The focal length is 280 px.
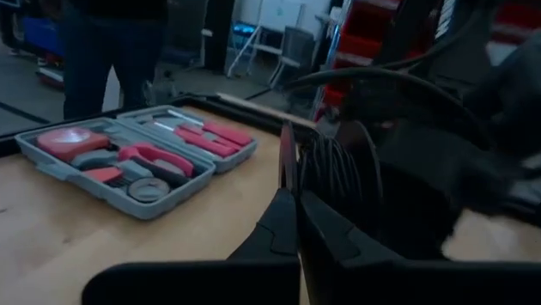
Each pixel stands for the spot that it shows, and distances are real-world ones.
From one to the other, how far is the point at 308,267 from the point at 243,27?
457.3 centimetres

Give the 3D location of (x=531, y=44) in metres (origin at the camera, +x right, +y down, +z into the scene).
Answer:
(0.164, -0.068, 0.173)

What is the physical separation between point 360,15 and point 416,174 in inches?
70.43

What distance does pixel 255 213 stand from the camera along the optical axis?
1.078 feet

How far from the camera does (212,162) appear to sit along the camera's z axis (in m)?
0.36

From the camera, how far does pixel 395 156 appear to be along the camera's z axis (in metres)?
0.16

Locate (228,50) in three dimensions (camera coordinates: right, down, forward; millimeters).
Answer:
(-642, -1577, 4302)

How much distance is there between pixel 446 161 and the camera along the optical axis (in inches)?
5.88

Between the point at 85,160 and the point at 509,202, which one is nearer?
the point at 85,160

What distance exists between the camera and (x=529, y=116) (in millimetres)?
155

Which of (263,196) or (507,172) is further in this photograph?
(263,196)

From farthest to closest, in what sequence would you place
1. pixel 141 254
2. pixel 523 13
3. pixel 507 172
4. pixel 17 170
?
pixel 523 13 > pixel 17 170 > pixel 141 254 > pixel 507 172

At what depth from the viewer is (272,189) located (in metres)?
0.39

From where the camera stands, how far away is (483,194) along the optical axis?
15.0 centimetres

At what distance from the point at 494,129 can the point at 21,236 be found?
358mm

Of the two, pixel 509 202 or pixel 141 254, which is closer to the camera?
pixel 141 254

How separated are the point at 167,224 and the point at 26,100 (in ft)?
8.92

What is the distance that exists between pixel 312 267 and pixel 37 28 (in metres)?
3.45

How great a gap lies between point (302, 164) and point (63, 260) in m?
0.21

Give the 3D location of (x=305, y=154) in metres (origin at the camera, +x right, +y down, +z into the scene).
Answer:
(0.016, 0.001, 0.129)

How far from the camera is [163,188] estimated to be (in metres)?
0.30

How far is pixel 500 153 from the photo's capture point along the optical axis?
0.555 ft

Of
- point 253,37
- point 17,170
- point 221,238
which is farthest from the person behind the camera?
point 253,37
